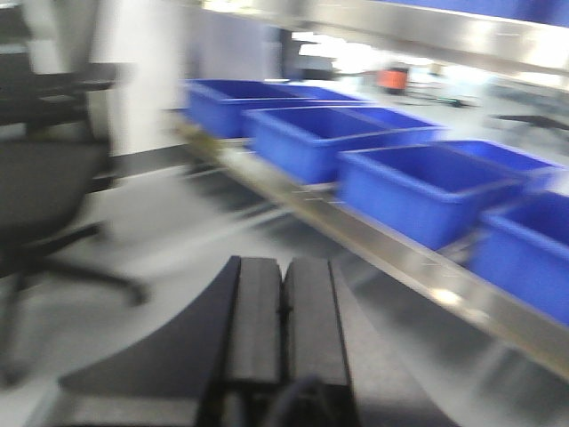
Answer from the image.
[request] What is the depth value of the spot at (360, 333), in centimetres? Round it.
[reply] 9
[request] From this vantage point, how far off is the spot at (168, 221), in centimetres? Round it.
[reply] 180
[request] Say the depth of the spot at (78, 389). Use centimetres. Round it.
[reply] 6
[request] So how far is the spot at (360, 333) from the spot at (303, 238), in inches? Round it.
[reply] 67
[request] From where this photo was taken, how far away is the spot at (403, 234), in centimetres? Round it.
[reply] 113
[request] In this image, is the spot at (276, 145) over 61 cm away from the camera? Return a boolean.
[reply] True
